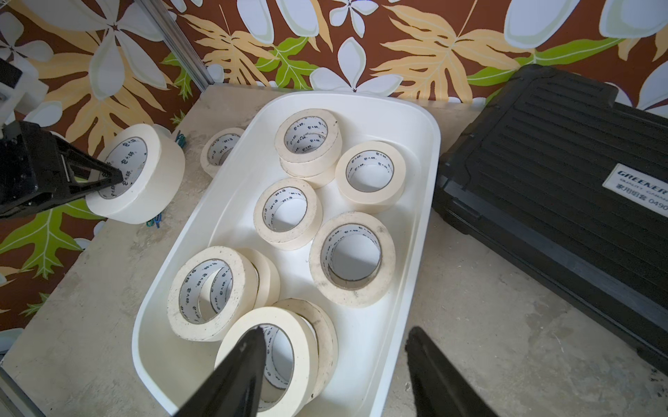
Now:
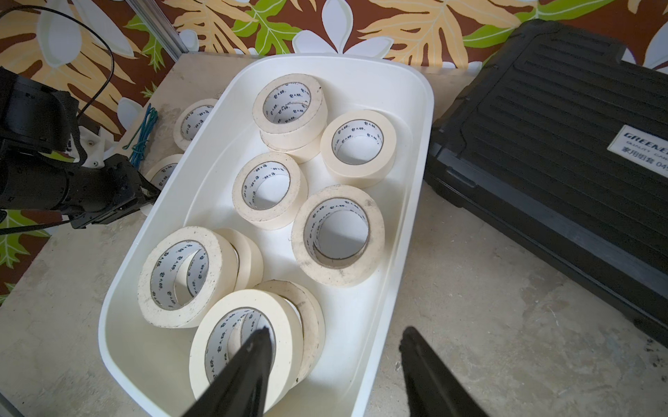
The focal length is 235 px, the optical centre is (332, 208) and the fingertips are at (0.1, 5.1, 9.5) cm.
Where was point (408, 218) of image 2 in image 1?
[417, 244]
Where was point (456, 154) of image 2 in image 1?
[461, 186]
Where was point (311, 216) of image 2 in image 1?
[327, 239]
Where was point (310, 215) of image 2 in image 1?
[326, 239]
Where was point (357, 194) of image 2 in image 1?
[370, 220]
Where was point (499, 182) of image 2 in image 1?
[501, 214]
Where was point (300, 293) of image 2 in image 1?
[315, 311]
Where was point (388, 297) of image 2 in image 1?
[399, 319]
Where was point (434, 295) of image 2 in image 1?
[442, 318]
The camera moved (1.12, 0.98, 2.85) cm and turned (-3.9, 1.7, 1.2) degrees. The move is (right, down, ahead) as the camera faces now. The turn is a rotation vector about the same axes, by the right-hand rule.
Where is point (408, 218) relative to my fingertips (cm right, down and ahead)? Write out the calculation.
Same point in image 1: (417, 244)
Lens distortion: small
Corrected for the turn = (417, 244) rotated by (3.9, -1.7, -1.2) degrees = (409, 226)
Disparity in y = 226 - 218 = 8 px, too small to triangulate
Depth by eye ~ 24.8 cm
Right of the camera = (x - centre x) * depth / focal length = (408 - 332) * 24.8 / 235 = 8.0 cm
Down from the camera = (y - centre y) * depth / focal length = (218 - 208) * 24.8 / 235 = 1.1 cm
Offset = (right, down, depth) - fingertips = (8.0, 1.1, 24.8) - (0.1, 5.1, 9.5) = (7.9, -4.0, 15.3) cm
Is that point where the fingertips would close? no
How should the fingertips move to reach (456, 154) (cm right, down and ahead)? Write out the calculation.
Same point in image 1: (461, 186)
Lens distortion: small, but non-square pixels can throw off triangulation
Depth by eye ~ 28.2 cm
Right of the camera ~ 14.9 cm
Down from the camera ~ -6.0 cm
Offset = (right, down, depth) - fingertips = (14.9, -6.0, 28.2) - (0.1, 5.1, 9.5) = (14.8, -11.1, 18.7) cm
Is that point where the fingertips would close? no
